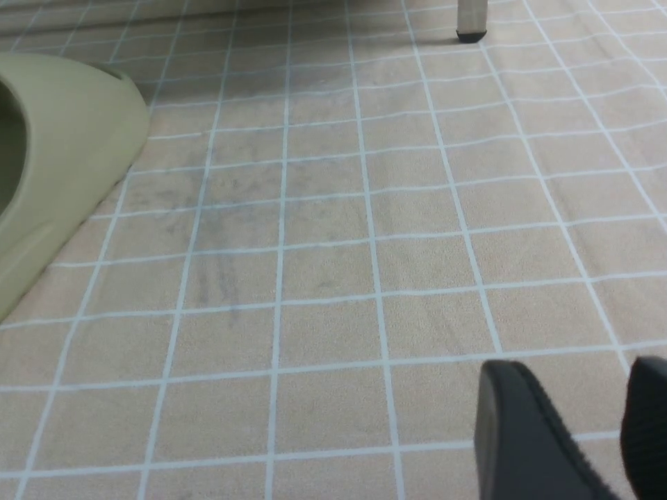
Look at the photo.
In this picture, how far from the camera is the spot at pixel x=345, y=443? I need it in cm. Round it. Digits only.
24
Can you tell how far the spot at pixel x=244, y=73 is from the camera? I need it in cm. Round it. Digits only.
47
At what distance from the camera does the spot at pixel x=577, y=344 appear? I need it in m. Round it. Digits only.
0.26
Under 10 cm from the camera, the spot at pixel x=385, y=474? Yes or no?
No.
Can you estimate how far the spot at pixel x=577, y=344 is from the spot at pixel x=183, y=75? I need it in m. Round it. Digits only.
0.35
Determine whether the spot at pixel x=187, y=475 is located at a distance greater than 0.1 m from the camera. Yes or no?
Yes.
